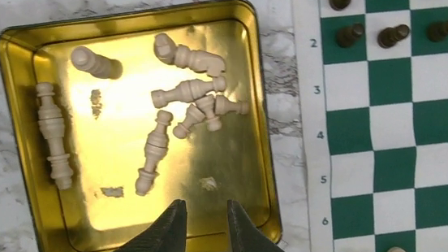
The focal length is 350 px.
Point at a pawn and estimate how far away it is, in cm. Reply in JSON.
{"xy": [393, 34], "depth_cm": 26.4}
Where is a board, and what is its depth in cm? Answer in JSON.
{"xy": [433, 122], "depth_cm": 29.4}
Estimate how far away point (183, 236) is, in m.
0.141
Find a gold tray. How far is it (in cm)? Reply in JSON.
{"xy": [87, 223], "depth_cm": 28.8}
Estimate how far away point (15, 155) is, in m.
0.281
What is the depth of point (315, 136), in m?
0.290
